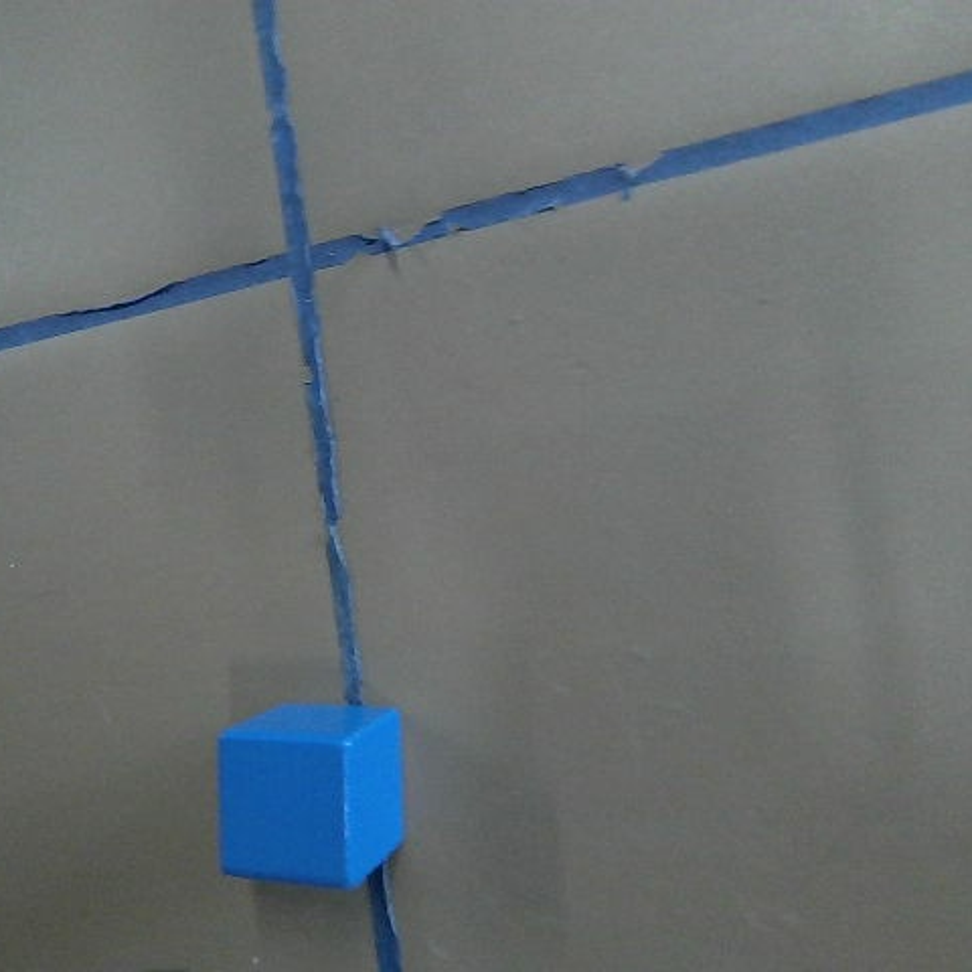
A grasp on the blue block @ (310, 774) requires a jaw opening of about 66 mm.
The camera sees the blue block @ (310, 774) at a depth of 308 mm.
